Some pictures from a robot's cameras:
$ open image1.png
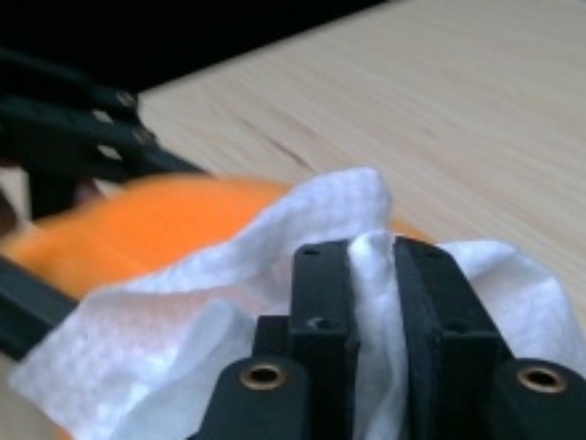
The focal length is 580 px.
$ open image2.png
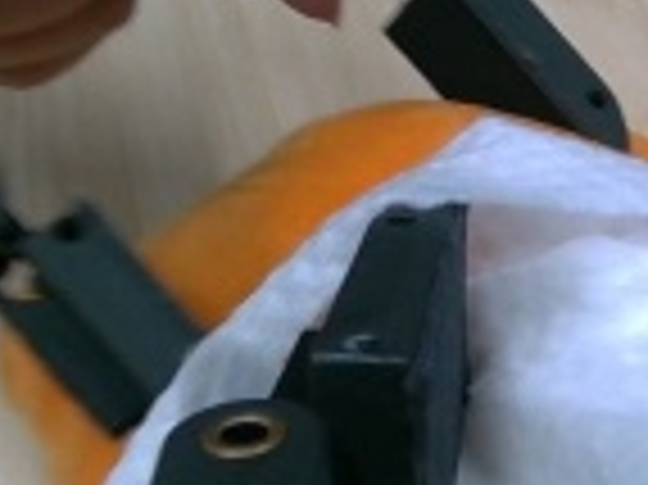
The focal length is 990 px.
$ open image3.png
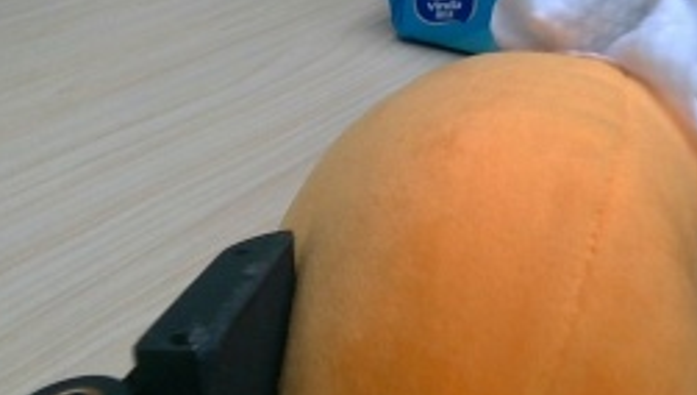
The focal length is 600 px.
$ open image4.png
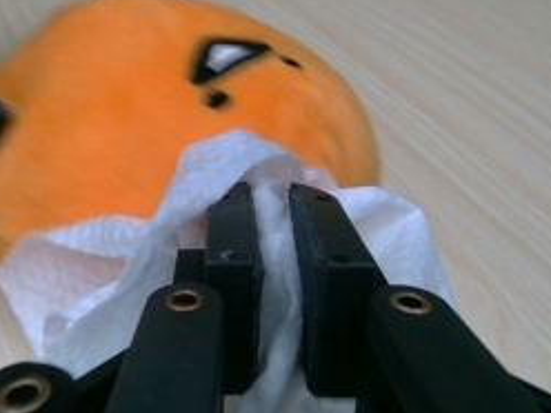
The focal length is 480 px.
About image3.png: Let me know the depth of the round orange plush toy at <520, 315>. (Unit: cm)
7.2
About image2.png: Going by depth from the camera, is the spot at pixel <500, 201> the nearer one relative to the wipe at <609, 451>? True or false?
False.
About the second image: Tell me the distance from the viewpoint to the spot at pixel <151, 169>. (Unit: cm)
25.4
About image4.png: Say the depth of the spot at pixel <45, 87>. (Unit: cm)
13.6
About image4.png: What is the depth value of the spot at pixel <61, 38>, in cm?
14.2
